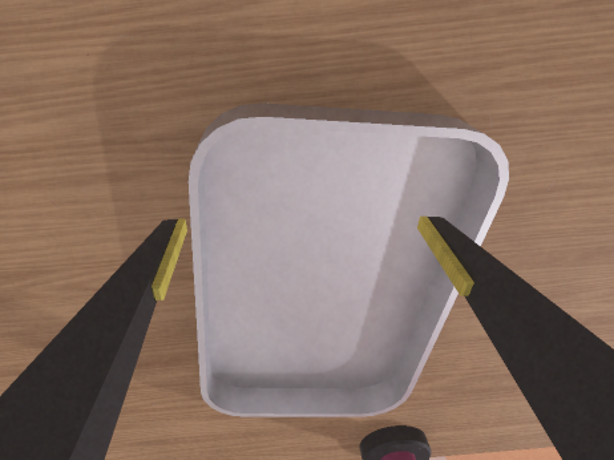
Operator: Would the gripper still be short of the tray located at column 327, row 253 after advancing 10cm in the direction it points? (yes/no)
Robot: yes
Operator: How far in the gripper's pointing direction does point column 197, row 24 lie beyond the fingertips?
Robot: 13.7cm
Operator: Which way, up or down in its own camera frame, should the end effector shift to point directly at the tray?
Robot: down
